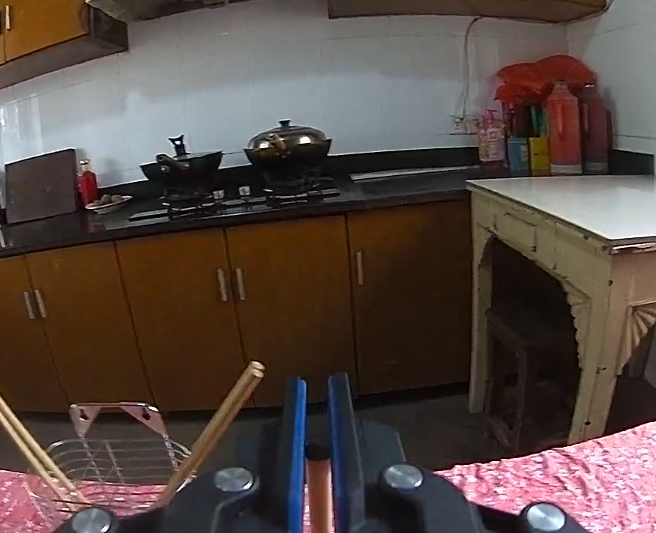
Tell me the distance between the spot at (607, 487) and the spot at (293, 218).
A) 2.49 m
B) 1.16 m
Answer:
B
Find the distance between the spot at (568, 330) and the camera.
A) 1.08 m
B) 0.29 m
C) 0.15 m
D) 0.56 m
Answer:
A
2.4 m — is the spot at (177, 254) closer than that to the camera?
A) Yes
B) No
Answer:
A
